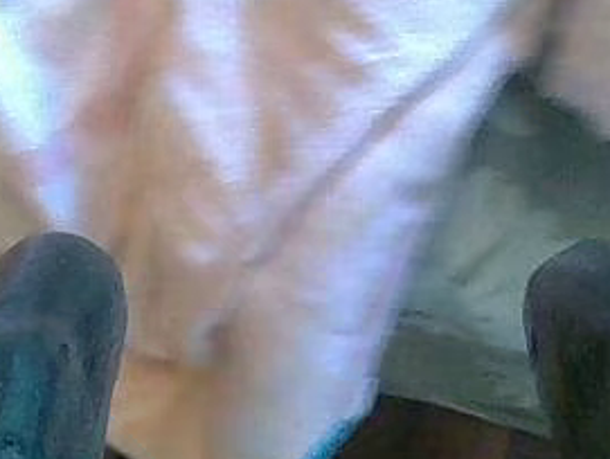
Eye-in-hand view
The real-world distance between the point at [374, 57] and the point at [95, 178] is approximately 3.1 inches.
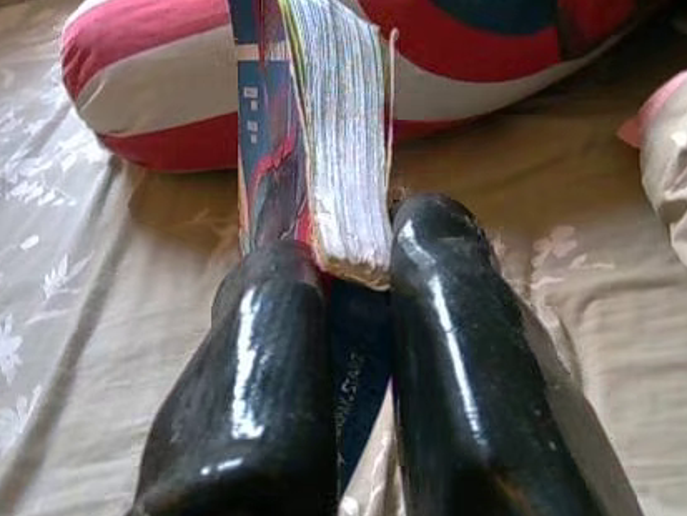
The real-world distance between the point at [415, 45] and the point at [666, 265] is approximately 10.7 inches.
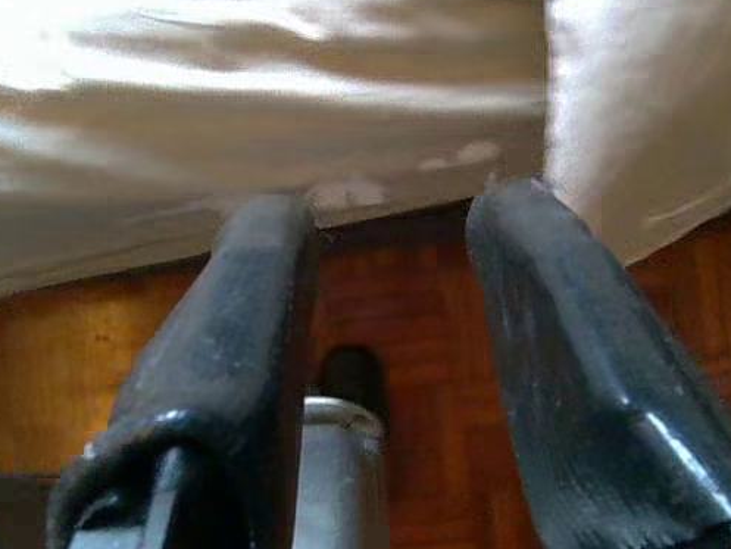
The real-world distance between the point at [38, 337] and the point at [624, 74] is approximately 28.5 inches.
